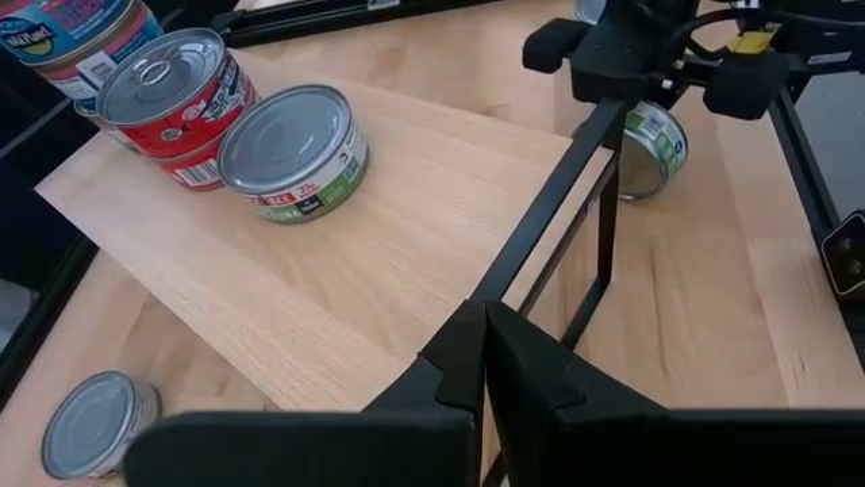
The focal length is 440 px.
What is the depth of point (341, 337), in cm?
21.7
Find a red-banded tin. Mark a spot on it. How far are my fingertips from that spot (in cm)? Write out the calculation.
Where the fingertips would meet: pixel (477, 324), depth ≈ 11.0 cm
Red-banded tin: pixel (179, 92), depth ≈ 26.0 cm
Ahead = object depth − fingertip depth = 26.0 − 11.0 = 15.0 cm
Right of the fingertips ≈ -16.4 cm
Down from the fingertips ≈ -11.2 cm
Total distance = √(ahead² + right² + down²) = √(15.0² + (-16.4)² + (-11.2)²) = 24.9 cm
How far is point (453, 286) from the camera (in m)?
0.216
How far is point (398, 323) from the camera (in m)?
0.213
